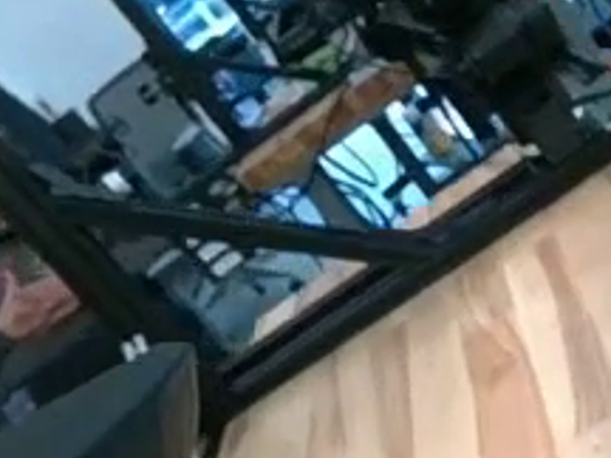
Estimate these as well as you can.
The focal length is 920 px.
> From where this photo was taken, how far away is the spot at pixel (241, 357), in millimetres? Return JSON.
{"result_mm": 827}
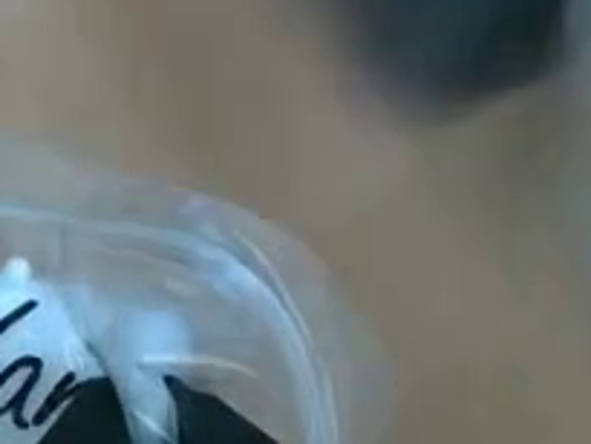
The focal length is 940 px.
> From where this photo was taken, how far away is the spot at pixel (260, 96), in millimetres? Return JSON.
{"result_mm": 237}
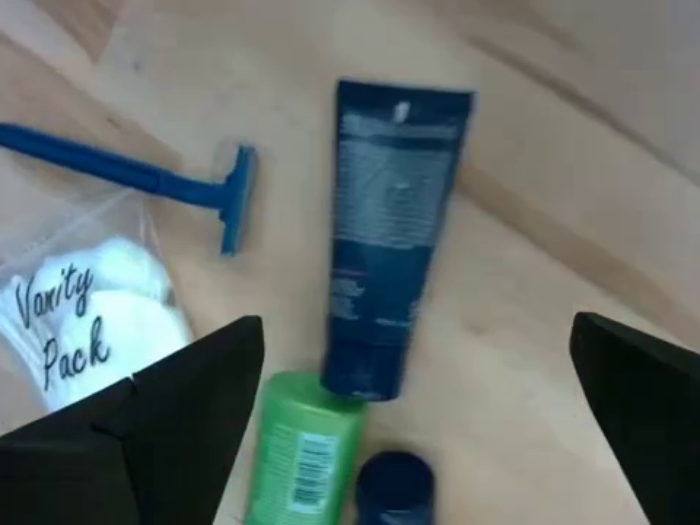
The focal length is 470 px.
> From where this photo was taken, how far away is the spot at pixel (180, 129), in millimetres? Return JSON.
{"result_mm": 184}
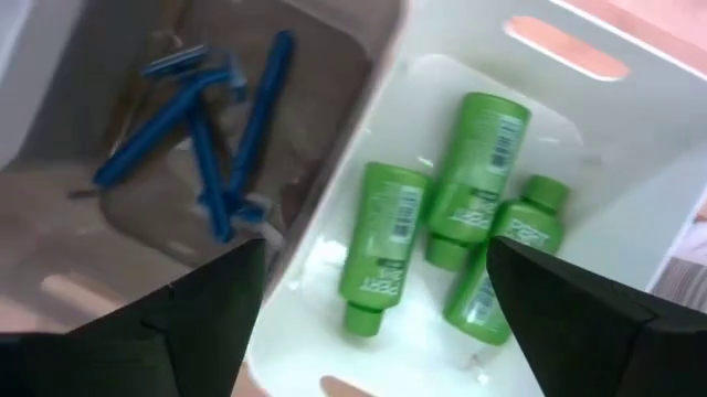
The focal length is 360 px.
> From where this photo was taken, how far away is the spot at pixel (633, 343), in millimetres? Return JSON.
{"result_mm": 63}
